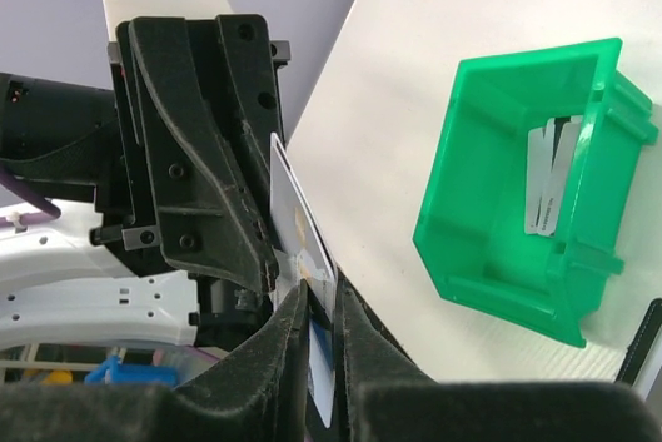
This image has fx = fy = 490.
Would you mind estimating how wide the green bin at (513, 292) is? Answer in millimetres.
The green bin at (513, 292): about 128 mm.

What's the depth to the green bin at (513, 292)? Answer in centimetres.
The camera is 34.0 cm from the green bin at (513, 292).

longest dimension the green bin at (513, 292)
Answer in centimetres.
Roughly 18.5 cm at its longest.

